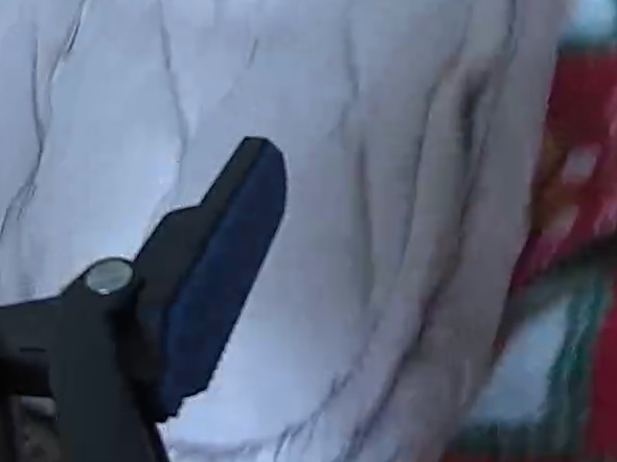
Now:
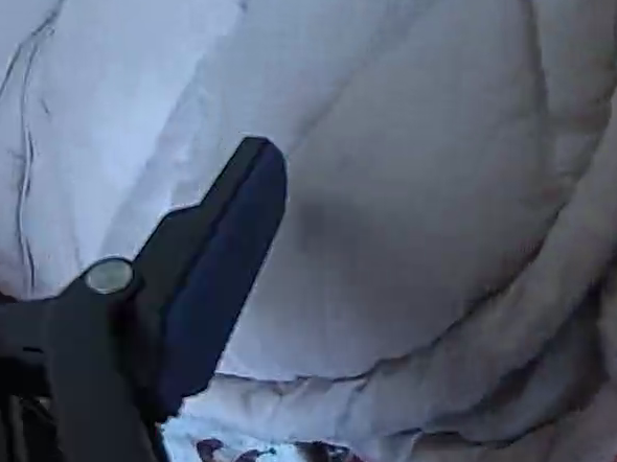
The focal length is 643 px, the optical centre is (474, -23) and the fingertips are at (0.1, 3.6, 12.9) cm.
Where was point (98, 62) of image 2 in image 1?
[73, 213]
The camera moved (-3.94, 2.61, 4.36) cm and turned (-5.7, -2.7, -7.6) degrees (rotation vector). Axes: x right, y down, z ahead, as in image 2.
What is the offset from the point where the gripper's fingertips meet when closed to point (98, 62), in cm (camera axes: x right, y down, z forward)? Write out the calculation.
In image 1: (73, 213)
Lens distortion: too large to triangulate
Depth ≈ 19.8 cm
Right of the camera ≈ -13.3 cm
Down from the camera ≈ 3.0 cm
From the fingertips = (right, down, depth) - fingertips = (-13.3, 3.0, 19.8) - (0.1, 3.6, 12.9) = (-13.4, -0.6, 6.9) cm
Between the fingers? no
